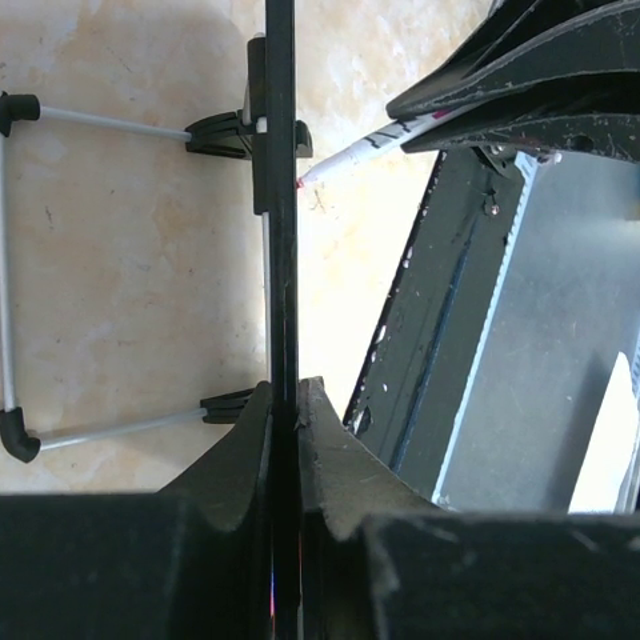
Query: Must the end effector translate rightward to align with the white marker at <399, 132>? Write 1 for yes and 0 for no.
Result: 1
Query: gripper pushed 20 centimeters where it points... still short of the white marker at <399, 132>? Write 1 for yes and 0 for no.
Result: 0
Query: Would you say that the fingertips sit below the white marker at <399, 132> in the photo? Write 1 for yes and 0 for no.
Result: 1
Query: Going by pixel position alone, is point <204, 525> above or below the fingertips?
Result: below
